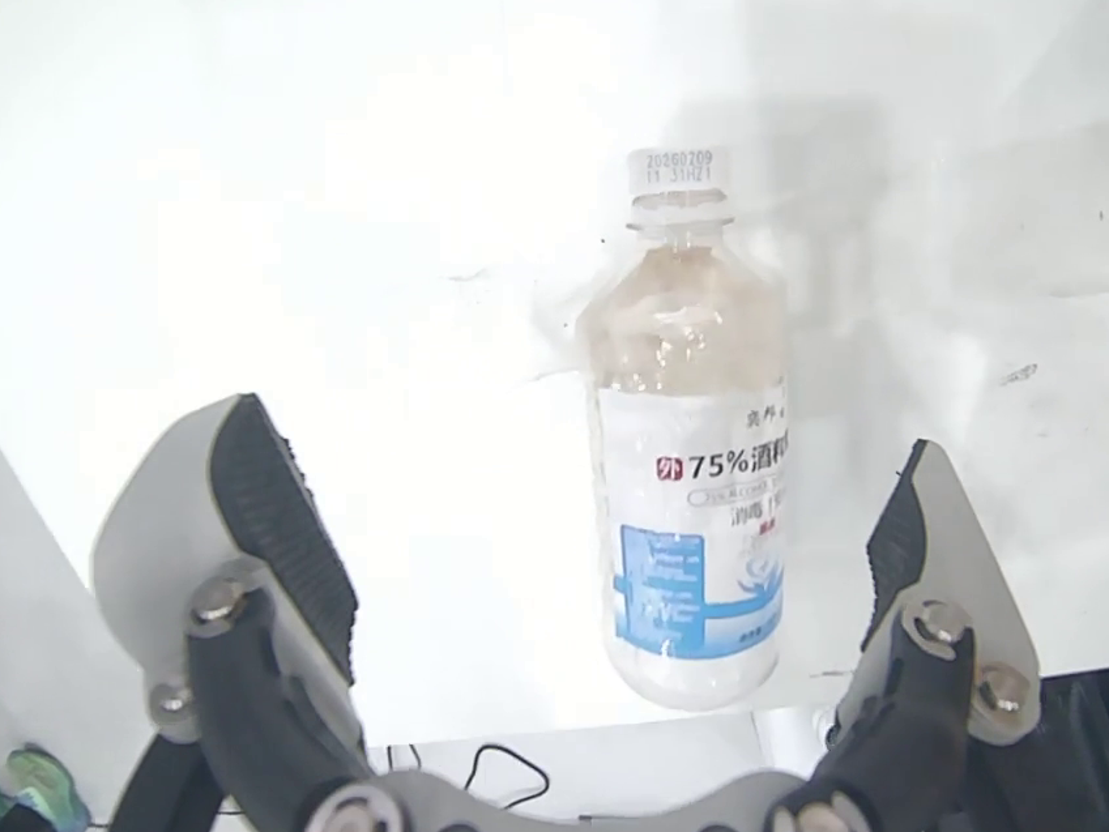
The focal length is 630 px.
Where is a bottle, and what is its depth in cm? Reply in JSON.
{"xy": [685, 345], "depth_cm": 17.3}
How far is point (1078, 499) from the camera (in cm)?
23.9
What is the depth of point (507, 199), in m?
0.218
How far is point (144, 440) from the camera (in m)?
0.271
